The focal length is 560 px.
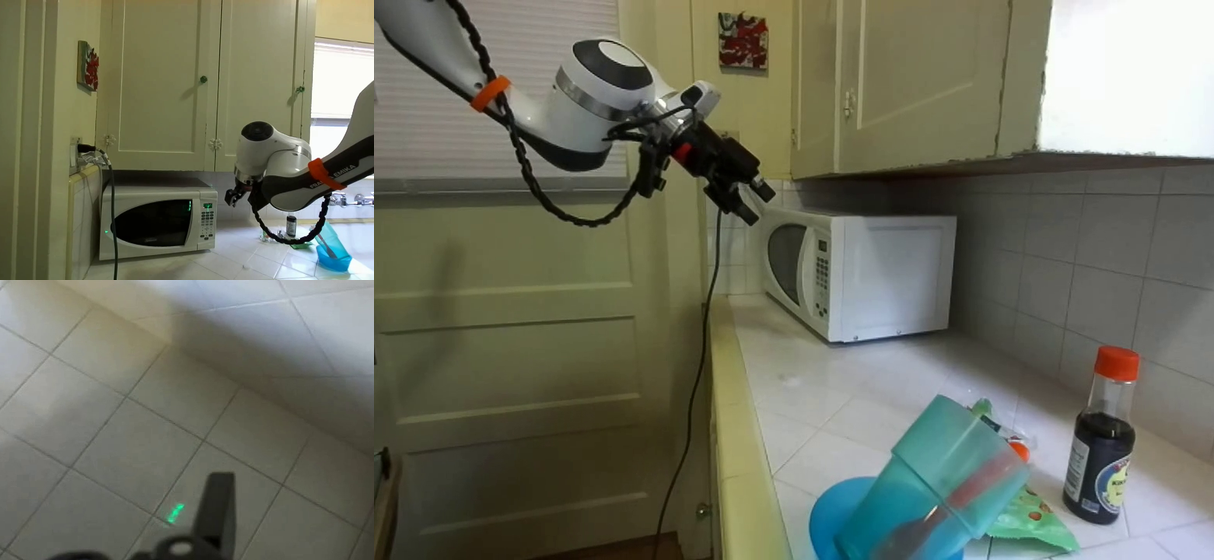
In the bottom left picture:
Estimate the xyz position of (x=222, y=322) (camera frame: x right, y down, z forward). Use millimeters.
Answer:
(41, -109, 623)

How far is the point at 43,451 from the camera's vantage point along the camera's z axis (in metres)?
0.67

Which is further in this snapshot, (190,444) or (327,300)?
(190,444)

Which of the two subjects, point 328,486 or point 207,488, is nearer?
point 207,488

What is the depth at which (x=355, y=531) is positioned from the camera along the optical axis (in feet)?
2.06

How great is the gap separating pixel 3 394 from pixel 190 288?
0.858 feet

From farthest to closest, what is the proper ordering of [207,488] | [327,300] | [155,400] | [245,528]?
[155,400] → [245,528] → [327,300] → [207,488]

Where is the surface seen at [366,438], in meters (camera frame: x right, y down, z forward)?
(0.213, 0.021, 0.641)

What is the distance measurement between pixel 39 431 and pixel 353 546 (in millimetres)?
387

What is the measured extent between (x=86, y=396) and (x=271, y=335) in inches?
9.67

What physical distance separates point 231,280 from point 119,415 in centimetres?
22.7

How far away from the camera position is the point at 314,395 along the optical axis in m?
0.63

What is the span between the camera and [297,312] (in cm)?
53.5

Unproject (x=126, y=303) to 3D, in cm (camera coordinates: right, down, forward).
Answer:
(-7.3, -14.4, 71.5)

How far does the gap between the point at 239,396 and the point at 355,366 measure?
0.19 m

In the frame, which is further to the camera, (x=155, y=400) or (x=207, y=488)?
(x=155, y=400)

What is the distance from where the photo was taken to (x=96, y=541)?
0.63 m

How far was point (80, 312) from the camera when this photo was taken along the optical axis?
757 mm

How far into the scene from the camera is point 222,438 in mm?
682

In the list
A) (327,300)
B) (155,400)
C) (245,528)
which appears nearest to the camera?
(327,300)

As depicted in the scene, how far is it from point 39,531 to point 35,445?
0.10 metres

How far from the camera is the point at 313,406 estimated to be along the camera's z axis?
2.140 feet

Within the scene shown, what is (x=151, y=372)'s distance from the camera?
721 millimetres
